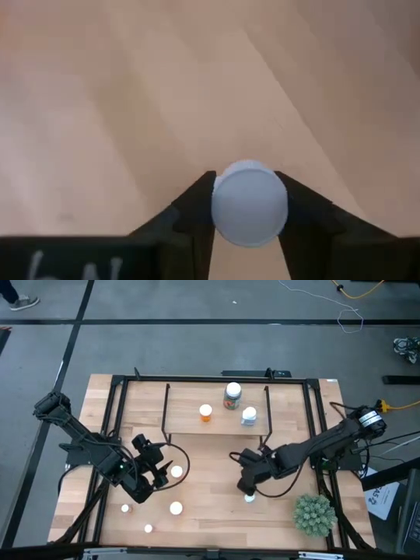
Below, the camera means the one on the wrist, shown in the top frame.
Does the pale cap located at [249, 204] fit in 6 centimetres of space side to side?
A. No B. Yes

B

